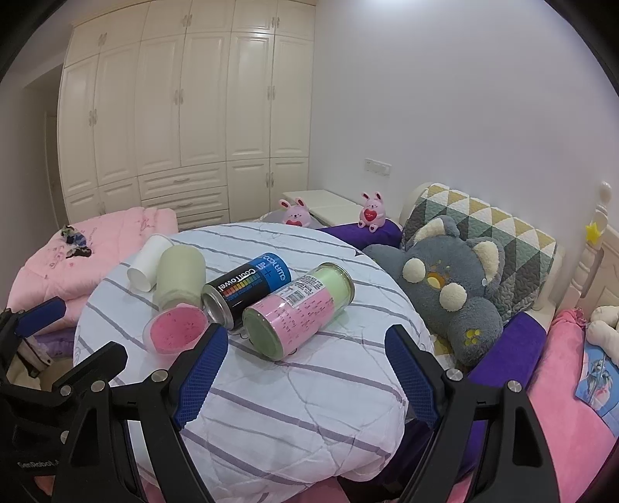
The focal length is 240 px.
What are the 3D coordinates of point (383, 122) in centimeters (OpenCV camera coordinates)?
(48.4, -88.5, 122.5)

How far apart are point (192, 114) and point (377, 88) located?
56.25 inches

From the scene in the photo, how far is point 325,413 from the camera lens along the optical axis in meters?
0.188

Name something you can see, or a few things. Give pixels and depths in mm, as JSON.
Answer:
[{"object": "grey plush toy", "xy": [449, 286], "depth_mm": 661}]

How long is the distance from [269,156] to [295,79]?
80.5cm

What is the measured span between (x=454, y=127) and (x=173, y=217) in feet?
5.589

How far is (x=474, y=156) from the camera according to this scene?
0.790m

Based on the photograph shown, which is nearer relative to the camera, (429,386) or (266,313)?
(429,386)

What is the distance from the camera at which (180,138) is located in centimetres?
155.9

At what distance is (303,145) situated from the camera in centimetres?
207.7

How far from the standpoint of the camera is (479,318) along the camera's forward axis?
54.4 cm

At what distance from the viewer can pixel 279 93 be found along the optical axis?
1.721 metres

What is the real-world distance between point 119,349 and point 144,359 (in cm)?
16.9

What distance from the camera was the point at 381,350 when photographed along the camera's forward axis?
260mm

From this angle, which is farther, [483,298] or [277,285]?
[483,298]

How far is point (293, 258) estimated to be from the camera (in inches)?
17.74

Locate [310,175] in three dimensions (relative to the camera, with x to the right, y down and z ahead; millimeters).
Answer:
(48, -875, 2200)

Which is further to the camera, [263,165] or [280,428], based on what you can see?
[263,165]
